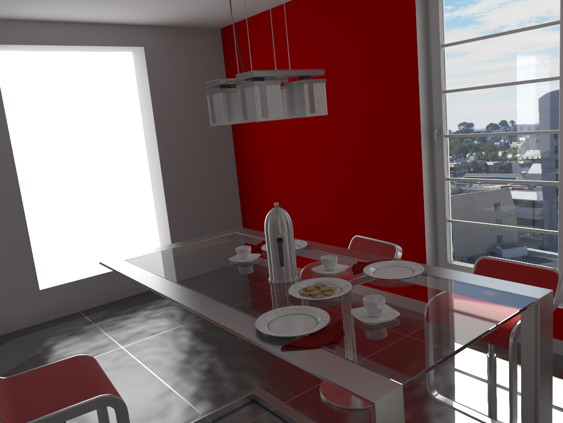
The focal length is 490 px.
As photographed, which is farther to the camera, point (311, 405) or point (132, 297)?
point (132, 297)

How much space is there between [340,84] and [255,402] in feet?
8.37

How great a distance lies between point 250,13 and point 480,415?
13.0 feet

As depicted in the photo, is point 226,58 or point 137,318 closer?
point 137,318

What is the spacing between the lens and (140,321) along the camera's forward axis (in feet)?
13.7

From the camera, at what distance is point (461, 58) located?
10.8ft

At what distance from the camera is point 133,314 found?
4376 millimetres

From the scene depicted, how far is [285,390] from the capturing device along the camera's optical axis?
2905mm

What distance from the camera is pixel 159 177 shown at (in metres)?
5.03

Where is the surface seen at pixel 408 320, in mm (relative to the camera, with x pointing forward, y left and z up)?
(1339, -348, -300)

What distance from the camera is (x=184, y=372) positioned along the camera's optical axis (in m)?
3.23

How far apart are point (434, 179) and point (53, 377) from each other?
2.85 metres

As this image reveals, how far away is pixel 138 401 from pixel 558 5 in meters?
3.36

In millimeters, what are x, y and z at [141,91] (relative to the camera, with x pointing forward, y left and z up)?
(4987, 1437, 1223)

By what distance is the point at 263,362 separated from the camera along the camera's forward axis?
10.7ft

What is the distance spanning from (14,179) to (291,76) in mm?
3425

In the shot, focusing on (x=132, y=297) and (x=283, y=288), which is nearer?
(x=283, y=288)

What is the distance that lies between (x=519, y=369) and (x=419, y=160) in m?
1.53

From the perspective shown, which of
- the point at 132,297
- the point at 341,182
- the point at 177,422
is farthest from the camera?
the point at 132,297

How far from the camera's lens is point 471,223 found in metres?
3.46

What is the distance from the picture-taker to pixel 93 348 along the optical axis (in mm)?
3734

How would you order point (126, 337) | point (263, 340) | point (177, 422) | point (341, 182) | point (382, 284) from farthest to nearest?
1. point (341, 182)
2. point (126, 337)
3. point (177, 422)
4. point (382, 284)
5. point (263, 340)

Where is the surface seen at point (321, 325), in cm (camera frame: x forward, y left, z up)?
(133, -11, -31)
